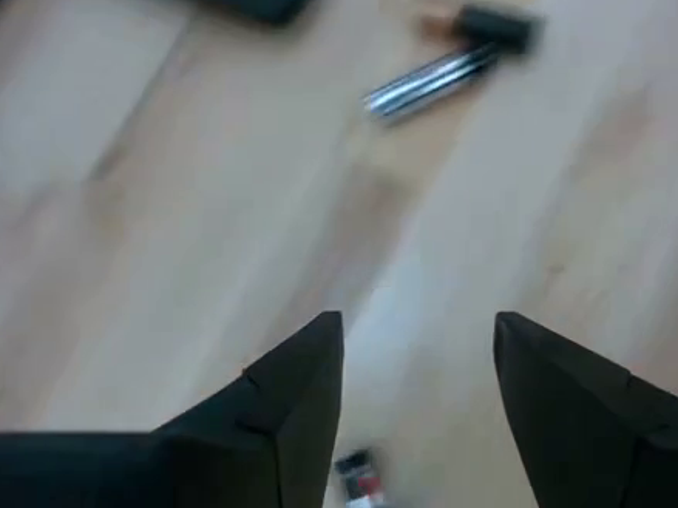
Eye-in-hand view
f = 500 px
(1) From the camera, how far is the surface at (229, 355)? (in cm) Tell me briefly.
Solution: The camera is separated from the surface at (229, 355) by 19.8 centimetres.
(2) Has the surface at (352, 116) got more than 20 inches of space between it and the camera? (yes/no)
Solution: no
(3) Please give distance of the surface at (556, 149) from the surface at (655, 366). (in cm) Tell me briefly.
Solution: Taking depth into account, the surface at (556, 149) and the surface at (655, 366) are 8.7 centimetres apart.
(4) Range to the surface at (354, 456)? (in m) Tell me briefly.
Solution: The distance between the lens and the surface at (354, 456) is 0.179 metres.
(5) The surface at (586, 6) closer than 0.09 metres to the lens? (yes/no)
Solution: no
